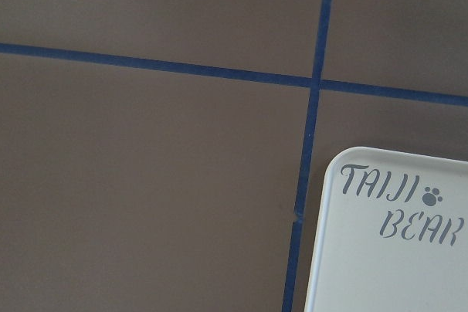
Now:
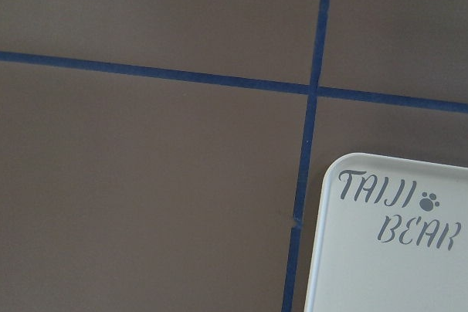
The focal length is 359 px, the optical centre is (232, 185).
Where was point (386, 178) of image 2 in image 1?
[389, 172]
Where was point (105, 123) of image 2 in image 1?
[105, 116]
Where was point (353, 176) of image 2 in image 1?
[355, 170]
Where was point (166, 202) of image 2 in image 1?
[166, 196]
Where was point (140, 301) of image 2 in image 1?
[140, 295]
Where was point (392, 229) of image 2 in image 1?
[394, 224]
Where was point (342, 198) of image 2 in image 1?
[344, 192]
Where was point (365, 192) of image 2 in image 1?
[367, 187]
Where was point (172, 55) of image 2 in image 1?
[173, 47]
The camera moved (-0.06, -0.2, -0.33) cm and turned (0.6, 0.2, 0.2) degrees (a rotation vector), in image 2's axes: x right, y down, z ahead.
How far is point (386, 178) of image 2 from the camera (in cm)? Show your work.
Same point in image 1: (389, 172)
Lens distortion: small
With the camera's turn undone = (389, 172) rotated by (-0.6, -0.2, -0.2) degrees = (387, 175)
Shift in y = 175 − 178 = -3 px, too small to triangulate
Depth ≈ 36.4 cm
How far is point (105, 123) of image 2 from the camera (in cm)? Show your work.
Same point in image 1: (105, 116)
Lens distortion: small
With the camera's turn undone = (105, 116) rotated by (-0.6, -0.2, -0.2) degrees = (104, 120)
Shift in y = 120 − 123 = -3 px, too small to triangulate
Depth ≈ 37.4 cm
